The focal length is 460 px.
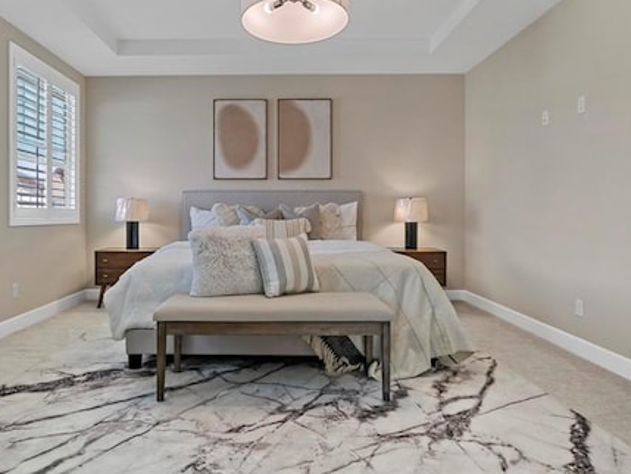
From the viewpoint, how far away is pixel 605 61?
3.02 metres

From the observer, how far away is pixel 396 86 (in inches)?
204

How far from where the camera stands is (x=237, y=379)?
2.65m

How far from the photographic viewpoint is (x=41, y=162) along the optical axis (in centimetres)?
398

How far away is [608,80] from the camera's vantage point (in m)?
3.01

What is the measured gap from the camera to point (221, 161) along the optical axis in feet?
16.6

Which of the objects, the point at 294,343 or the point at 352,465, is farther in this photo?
the point at 294,343

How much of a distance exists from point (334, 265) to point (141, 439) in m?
1.43

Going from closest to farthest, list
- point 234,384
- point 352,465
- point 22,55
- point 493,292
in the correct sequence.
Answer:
point 352,465 < point 234,384 < point 22,55 < point 493,292

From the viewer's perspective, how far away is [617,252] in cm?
300

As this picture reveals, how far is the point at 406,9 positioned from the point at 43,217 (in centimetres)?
369

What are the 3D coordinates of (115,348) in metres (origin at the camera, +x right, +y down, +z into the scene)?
(-1.41, 0.78, 3.17)

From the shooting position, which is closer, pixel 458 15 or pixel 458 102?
pixel 458 15

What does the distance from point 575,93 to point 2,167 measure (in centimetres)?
424

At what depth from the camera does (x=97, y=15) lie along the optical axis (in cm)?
371

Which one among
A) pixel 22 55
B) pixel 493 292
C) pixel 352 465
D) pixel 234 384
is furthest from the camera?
pixel 493 292

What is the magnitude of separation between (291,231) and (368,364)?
170 centimetres

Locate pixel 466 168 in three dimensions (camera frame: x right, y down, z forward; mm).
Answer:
(1645, -763, 5242)

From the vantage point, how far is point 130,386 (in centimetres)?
249

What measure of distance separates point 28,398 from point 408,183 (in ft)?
13.5

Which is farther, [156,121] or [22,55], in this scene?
[156,121]

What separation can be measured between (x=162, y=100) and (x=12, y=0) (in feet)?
6.48

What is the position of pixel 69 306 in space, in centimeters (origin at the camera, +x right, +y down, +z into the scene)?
(-250, 71, 451)
